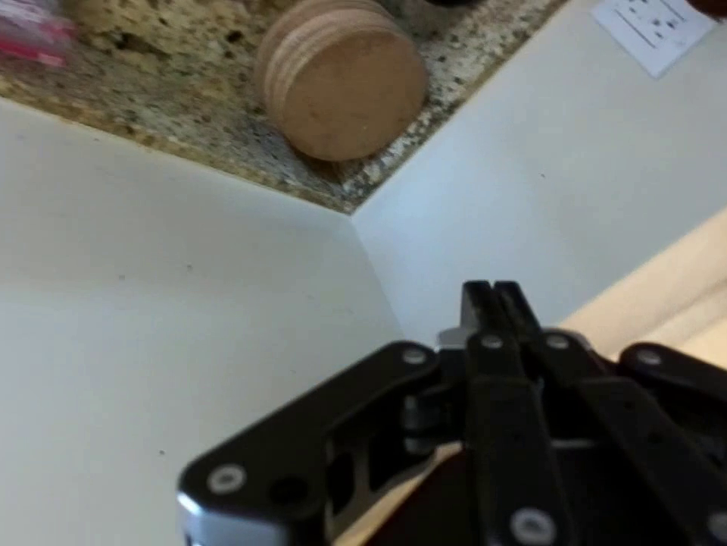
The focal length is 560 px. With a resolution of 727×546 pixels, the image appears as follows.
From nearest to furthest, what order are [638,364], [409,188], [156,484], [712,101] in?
[638,364], [156,484], [712,101], [409,188]

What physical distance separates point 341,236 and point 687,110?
0.412 metres

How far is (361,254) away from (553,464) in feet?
2.148

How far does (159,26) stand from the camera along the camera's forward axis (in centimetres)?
57.4

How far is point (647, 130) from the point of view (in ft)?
1.730

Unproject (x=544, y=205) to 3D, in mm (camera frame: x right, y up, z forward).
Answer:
(194, 72, 587)

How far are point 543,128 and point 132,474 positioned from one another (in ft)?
1.661

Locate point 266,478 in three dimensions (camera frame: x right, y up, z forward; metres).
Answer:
(-0.015, -0.032, 0.087)

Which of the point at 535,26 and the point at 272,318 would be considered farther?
the point at 535,26

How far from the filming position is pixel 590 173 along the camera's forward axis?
558 millimetres

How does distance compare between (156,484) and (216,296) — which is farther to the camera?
(216,296)

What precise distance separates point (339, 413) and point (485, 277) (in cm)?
53.7

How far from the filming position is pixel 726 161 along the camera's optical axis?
478mm

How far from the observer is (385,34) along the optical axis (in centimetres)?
57.8

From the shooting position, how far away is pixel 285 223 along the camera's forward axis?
653 millimetres

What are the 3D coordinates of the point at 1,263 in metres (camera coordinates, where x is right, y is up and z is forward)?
(-0.239, 0.006, 0.384)

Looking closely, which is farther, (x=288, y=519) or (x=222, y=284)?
(x=222, y=284)

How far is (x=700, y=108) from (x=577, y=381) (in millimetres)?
505

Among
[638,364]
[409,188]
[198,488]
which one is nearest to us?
[198,488]

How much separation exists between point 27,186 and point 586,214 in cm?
49.5

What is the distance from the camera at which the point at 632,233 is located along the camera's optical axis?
52.2cm

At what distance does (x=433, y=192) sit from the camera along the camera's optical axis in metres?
0.686

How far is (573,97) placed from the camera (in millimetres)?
581
